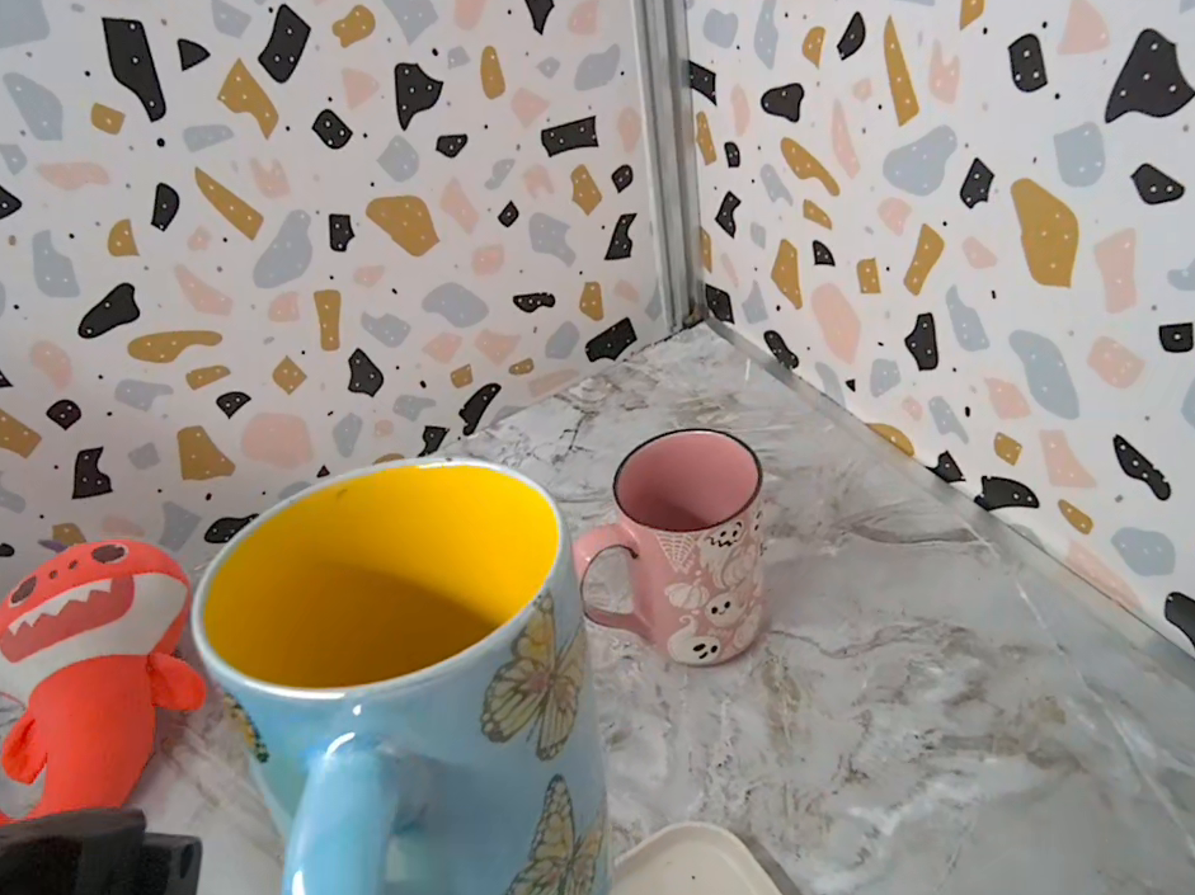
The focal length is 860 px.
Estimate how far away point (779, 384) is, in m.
0.747
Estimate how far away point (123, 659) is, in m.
0.556
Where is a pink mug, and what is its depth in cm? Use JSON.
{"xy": [690, 477], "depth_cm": 53.8}
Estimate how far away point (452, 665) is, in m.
0.162
